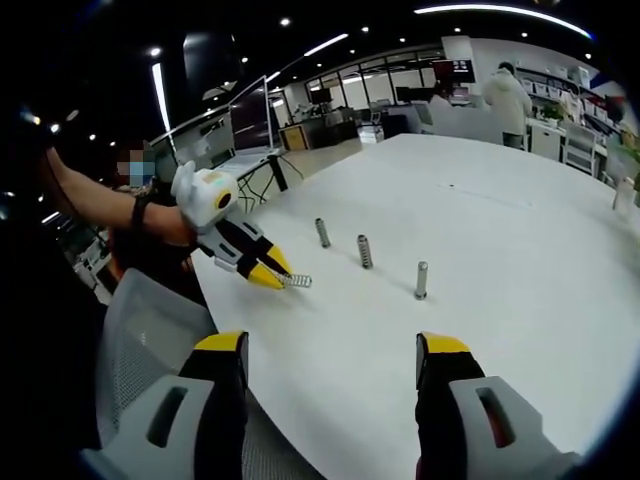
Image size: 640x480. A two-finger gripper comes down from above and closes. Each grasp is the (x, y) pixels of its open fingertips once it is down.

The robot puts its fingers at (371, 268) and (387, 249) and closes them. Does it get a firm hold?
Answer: No

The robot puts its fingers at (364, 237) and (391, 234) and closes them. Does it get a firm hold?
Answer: No

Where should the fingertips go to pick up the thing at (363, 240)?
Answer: [[356, 262], [372, 244]]

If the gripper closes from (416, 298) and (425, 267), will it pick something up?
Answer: Yes

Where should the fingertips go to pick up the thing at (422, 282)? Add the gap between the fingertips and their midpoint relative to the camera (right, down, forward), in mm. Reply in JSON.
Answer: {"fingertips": [[412, 277], [432, 285]], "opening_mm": 30, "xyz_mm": [117, 46, 244]}

